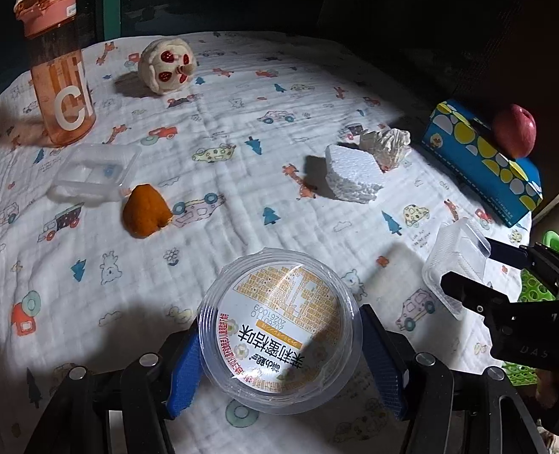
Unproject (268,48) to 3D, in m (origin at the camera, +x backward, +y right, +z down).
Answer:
(-0.507, -0.028, -0.418)

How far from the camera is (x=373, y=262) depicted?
0.227m

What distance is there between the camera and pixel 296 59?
499mm

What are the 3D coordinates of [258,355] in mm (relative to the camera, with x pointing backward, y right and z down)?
(-94, -8, 50)

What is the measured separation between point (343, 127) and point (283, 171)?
14.5cm

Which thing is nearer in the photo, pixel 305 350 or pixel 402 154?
pixel 305 350

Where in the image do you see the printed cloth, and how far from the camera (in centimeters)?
[243, 191], 24.6 centimeters

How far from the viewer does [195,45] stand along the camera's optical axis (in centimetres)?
44.7

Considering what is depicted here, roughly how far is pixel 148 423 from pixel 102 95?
1.502ft

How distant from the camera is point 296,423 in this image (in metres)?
0.140

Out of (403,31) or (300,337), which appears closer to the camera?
(300,337)

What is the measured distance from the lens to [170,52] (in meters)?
0.277

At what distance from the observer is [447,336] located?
0.190m

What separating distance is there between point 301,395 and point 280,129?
296 millimetres

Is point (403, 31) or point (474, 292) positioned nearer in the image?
point (474, 292)

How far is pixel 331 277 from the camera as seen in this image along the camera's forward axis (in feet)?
0.378

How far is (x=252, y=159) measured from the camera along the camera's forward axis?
274 mm

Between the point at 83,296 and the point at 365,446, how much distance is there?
242mm

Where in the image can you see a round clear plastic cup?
(279,332)
